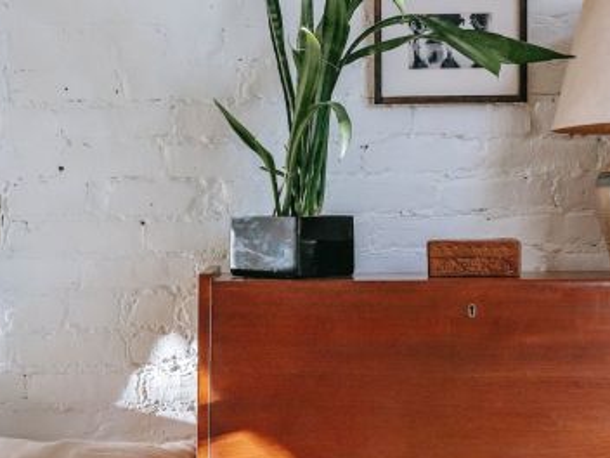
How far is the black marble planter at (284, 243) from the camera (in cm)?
125.1
